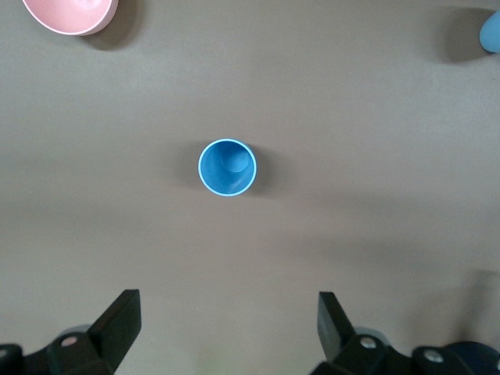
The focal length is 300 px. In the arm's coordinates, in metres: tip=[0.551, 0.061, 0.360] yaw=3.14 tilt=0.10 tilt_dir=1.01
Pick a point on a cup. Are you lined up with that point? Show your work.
Cup: at (228, 163)
Going straight down, the gripper lands at: (254, 181)
Offset right in the image ~ -0.043 m
Offset up in the image ~ 0.032 m
Image right, in the arm's axes = (cos(yaw), sin(yaw)) = (cos(3.14), sin(3.14)) = (-1.000, 0.002)
Image up, in the arm's axes = (-sin(yaw), cos(yaw)) = (-0.002, -1.000)
Move = offset right * image right + offset up * image up = -0.043 * (-1.000, 0.002) + 0.032 * (-0.002, -1.000) = (0.043, -0.032) m
Goal = tip + move = (0.551, 0.061) + (0.043, -0.032) = (0.594, 0.029) m
Distance to move = sqrt(0.043**2 + (-0.032)**2) = 0.054 m
Lined up (within 0.02 m)? 0.054 >= 0.02, so no
